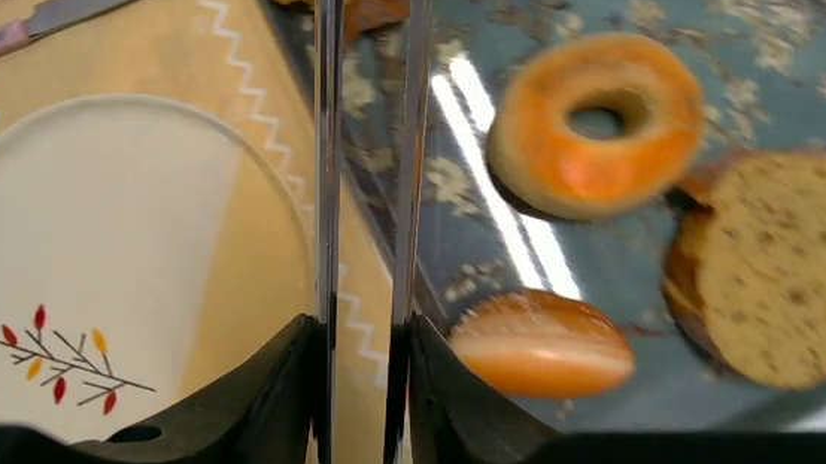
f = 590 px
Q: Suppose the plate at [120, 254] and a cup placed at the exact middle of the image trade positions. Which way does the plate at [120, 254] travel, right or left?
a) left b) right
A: b
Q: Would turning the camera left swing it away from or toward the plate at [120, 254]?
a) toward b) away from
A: a
